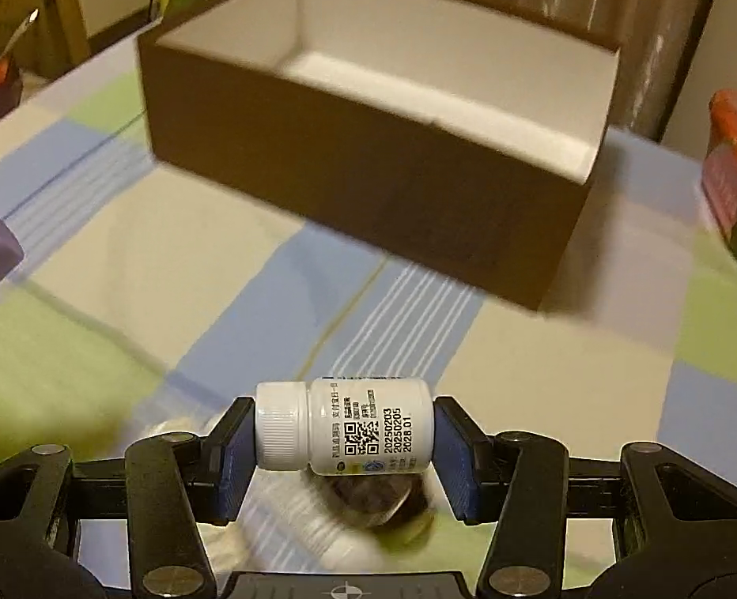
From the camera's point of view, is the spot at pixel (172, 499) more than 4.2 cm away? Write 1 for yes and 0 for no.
1
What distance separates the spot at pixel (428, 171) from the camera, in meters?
0.356 m
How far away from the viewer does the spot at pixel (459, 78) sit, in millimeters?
556 mm
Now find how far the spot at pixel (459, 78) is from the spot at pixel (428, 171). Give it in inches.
9.9 in
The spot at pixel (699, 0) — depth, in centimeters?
106.5 cm
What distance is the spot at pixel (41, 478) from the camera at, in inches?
3.0 in
